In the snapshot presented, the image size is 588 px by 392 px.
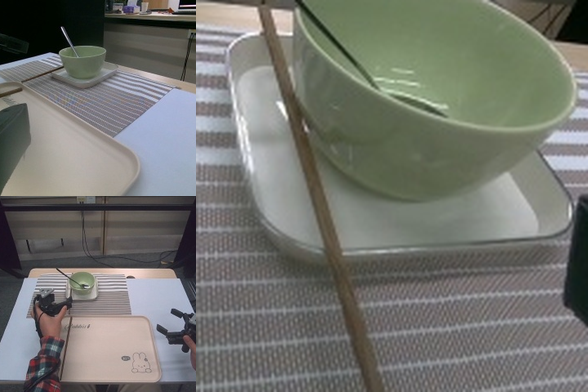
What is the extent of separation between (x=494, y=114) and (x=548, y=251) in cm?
7.0

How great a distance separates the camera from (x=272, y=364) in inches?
6.59

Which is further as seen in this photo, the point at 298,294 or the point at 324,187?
the point at 324,187

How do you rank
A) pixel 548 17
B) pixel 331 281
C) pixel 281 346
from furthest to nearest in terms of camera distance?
pixel 548 17 → pixel 331 281 → pixel 281 346

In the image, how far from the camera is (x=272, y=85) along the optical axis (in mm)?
270

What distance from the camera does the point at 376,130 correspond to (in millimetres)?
188

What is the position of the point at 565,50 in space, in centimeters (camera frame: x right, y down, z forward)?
(15.1, -12.8, 47.7)

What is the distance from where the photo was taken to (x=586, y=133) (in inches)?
13.40

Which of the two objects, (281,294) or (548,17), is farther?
(548,17)

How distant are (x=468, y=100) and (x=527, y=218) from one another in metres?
0.066

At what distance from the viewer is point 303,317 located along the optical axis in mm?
183

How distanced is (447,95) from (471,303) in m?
0.113

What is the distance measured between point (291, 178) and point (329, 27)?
7.2cm

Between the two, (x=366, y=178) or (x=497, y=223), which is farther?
(x=497, y=223)

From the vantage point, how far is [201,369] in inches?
6.21

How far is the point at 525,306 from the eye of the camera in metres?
0.223

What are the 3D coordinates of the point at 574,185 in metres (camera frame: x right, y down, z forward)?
(0.098, -0.006, 0.298)

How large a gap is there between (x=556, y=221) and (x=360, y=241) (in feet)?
0.312

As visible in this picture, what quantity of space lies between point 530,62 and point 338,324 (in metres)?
0.150

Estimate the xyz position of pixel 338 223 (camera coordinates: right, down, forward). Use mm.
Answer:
(-23, 12, 218)

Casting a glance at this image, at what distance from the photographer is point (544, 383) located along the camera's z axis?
19.9 cm

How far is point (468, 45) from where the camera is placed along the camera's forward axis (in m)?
0.265

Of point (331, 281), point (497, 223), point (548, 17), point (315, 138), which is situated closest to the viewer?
point (331, 281)
